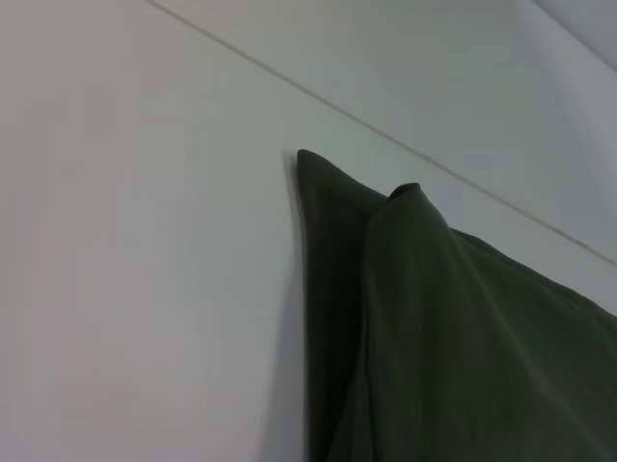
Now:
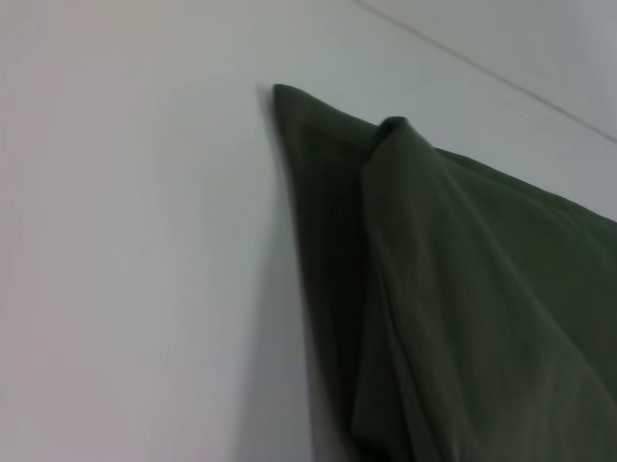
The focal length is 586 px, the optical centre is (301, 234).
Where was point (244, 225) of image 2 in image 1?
[242, 376]
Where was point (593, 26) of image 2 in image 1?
[608, 157]
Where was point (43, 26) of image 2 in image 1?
[51, 156]
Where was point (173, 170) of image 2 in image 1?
[169, 313]
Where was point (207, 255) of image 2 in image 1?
[198, 414]
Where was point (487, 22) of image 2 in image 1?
[503, 154]
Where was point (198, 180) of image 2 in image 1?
[196, 324]
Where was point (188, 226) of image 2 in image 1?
[179, 379]
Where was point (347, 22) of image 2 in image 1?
[364, 153]
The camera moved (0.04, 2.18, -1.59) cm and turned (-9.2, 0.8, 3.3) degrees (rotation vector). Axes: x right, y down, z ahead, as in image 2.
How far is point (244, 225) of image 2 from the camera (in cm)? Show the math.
In image 1: (242, 376)
Lens distortion: small
Without the rotation = (242, 376) rotated by (9.2, -0.8, -3.3) degrees = (241, 283)
Shift in y = 283 − 225 = 58 px
Pixels from centre = 283 − 234 = 49 px
Depth = (focal length × move down − pixels from centre × move ahead) ÷ shift = (586 × 2.18 − 49 × (-1.59)) ÷ 58 = (1277.48 − (-77.91)) ÷ 58 = 1355.39 ÷ 58 = 23.4 cm
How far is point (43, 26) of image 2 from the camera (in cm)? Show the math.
In image 1: (51, 156)
Lens distortion: small
Without the rotation = (51, 156) rotated by (9.2, -0.8, -3.3) degrees = (26, 72)
Shift in y = 72 − 26 = 46 px
Pixels from centre = 72 − 234 = -162 px
Depth = (focal length × move down − pixels from centre × move ahead) ÷ shift = (586 × 2.18 − (-162) × (-1.59)) ÷ 46 = (1277.48 − 257.58) ÷ 46 = 1019.9 ÷ 46 = 22.2 cm
